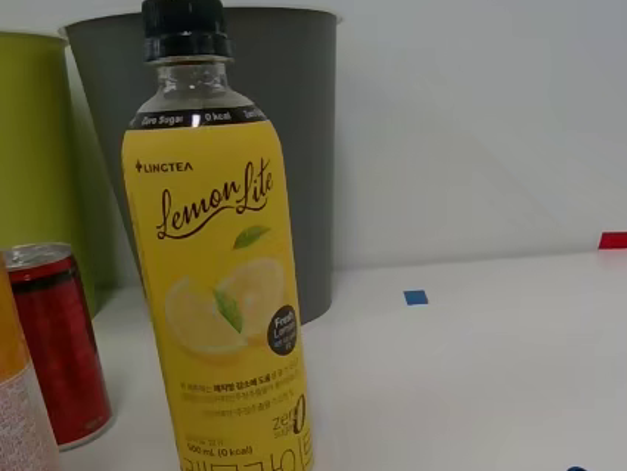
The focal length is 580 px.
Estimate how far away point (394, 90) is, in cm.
54.6
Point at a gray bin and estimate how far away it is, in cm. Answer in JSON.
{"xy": [291, 67], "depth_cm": 38.6}
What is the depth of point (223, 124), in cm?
20.7
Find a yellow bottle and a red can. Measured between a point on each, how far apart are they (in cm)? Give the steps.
Yellow bottle: pixel (207, 195), depth ≈ 20.9 cm
Red can: pixel (47, 290), depth ≈ 28.7 cm
Gap in the image plane ≈ 10.4 cm
Depth gap = 28.7 − 20.9 = 7.8 cm
Straight-line distance = √(gap in the image plane² + depth gap²) = √(10.4² + 7.8²) = 13.0 cm
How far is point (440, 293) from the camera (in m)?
0.526
